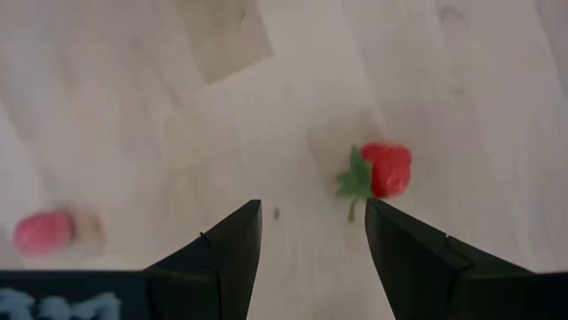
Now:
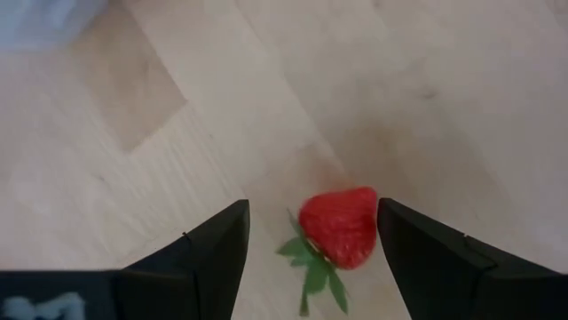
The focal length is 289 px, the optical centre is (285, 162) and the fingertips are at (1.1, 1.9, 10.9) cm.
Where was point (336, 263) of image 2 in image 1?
[381, 192]
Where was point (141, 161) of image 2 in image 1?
[219, 93]
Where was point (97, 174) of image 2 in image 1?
[173, 95]
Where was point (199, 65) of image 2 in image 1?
[291, 26]
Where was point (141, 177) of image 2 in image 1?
[216, 106]
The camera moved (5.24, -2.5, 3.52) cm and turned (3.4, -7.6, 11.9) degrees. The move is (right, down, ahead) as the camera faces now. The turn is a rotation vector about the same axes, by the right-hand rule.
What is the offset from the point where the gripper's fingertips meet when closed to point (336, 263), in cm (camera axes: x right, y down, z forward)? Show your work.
In image 1: (381, 192)
Lens distortion: small
With the camera's turn undone = (381, 192) rotated by (-3.4, 7.6, -11.9) degrees = (433, 186)
Shift in x = 433 - 336 = 97 px
Pixels from centre = 433 - 285 = 148 px
Depth = (focal length * move right - pixels from centre * move ahead) / shift = (289 * 5.24 - 148 * 3.52) / 97 = (1514.36 - 520.96) / 97 = 993.4 / 97 = 10.2 cm
Right of the camera = (x - centre x) * depth / focal length = (336 - 285) * 10.2 / 289 = 1.8 cm
Down from the camera = (y - centre y) * depth / focal length = (263 - 162) * 10.2 / 289 = 3.6 cm
From the fingertips = (right, down, depth) - fingertips = (1.8, 3.6, 10.2) - (1.1, 1.9, 10.9) = (0.7, 1.7, -0.7) cm
Between the fingers? maybe
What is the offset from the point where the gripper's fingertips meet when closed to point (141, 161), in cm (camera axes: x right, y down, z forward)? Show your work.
In image 1: (219, 93)
Lens distortion: small
With the camera's turn undone = (219, 93) rotated by (-3.4, 7.6, -11.9) degrees = (248, 123)
Shift in x = 248 - 141 = 107 px
Pixels from centre = 248 - 285 = -37 px
Depth = (focal length * move right - pixels from centre * move ahead) / shift = (289 * 5.24 - (-37) * 3.52) / 107 = (1514.36 - (-130.24)) / 107 = 1644.6 / 107 = 15.4 cm
Right of the camera = (x - centre x) * depth / focal length = (141 - 285) * 15.4 / 289 = -7.7 cm
Down from the camera = (y - centre y) * depth / focal length = (161 - 162) * 15.4 / 289 = -0.1 cm
From the fingertips = (right, down, depth) - fingertips = (-7.7, -0.1, 15.4) - (1.1, 1.9, 10.9) = (-8.8, -2.0, 4.5) cm
Between the fingers? no
